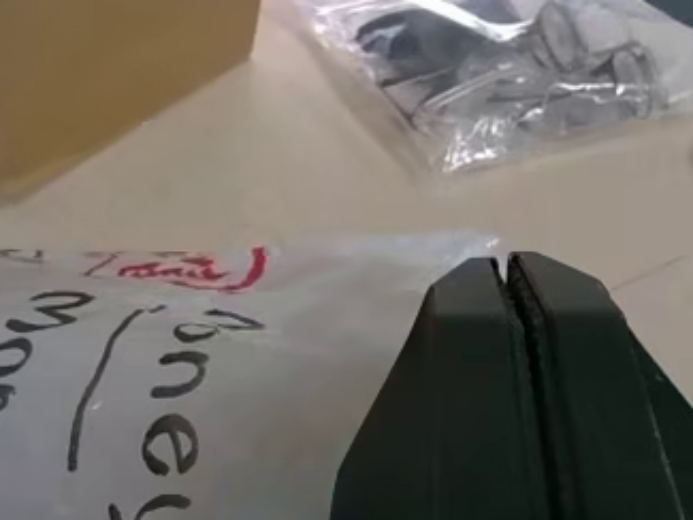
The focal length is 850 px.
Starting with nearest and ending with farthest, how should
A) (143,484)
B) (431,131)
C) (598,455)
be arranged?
(598,455) < (143,484) < (431,131)

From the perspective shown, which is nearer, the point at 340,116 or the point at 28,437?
the point at 28,437

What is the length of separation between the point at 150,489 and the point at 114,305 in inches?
1.27

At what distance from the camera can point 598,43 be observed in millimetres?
490

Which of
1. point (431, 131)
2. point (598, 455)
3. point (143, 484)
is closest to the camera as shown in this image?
point (598, 455)

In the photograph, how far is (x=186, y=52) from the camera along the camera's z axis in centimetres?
40.9

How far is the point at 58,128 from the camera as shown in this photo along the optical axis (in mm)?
352

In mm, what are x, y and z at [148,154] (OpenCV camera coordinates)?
(-88, -48, 386)

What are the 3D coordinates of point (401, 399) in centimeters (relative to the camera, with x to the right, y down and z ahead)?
(0.5, 1.2, 7.0)

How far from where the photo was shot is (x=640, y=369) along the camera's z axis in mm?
70

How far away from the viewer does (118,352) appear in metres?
0.105

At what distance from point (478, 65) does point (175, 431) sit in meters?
0.392

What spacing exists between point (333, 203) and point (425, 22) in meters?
0.148

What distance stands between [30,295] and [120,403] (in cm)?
3.0

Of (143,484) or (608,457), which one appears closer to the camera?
(608,457)

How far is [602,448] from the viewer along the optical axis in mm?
62

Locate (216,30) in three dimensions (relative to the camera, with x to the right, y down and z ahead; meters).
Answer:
(-0.064, -0.114, 0.422)

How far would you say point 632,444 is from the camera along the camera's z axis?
6.3cm

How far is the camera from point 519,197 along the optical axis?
413 mm

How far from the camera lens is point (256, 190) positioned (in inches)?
15.10

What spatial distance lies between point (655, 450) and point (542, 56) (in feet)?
1.433
